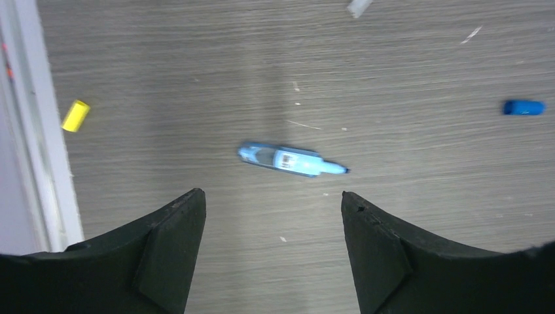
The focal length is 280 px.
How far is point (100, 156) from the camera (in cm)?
29.6
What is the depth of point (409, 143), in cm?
30.3
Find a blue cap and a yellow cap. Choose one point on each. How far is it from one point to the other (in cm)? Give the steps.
Blue cap: at (517, 107), depth ≈ 28.6 cm
Yellow cap: at (80, 108), depth ≈ 28.0 cm
Difference across the image ≈ 44.3 cm
Depth difference = 28.6 - 28.0 = 0.6 cm
Straight-line distance = √(difference across the image² + depth difference²) = √(44.3² + 0.6²) = 44.3 cm
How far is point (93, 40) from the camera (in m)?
0.276
